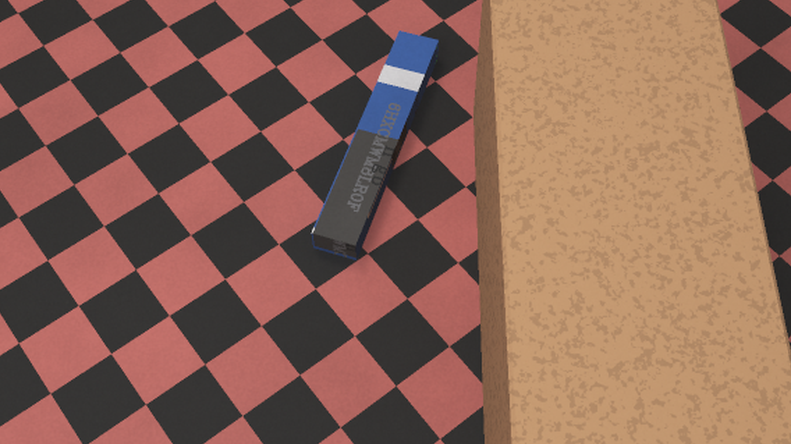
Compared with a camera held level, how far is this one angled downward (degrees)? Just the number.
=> 59
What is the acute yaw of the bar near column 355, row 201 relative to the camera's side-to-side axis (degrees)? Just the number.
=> 72
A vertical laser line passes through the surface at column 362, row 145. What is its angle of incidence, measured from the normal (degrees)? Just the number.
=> 0
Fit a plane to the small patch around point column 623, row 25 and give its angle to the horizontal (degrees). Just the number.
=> 0
